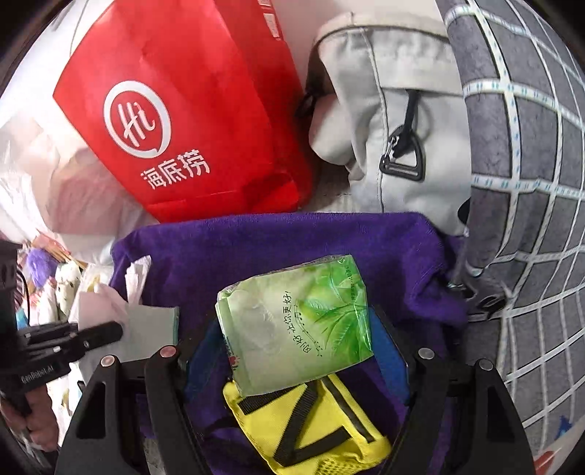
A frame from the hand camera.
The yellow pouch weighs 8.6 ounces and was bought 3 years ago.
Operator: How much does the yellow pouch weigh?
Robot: 8.6 ounces
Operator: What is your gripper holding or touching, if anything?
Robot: It is holding a green and white plastic packet between its two black fingers.
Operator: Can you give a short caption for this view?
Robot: A robot gripper works over a purple cloth surrounded by bags and fabric.
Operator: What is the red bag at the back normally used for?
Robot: It is normally used for carrying things, such as shopping.
Operator: What depth would a depth sensor at the camera report for the point at (168, 326)? Answer in a sentence.
Robot: The point at (168, 326) lies at roughly 6.8 inches from the camera.
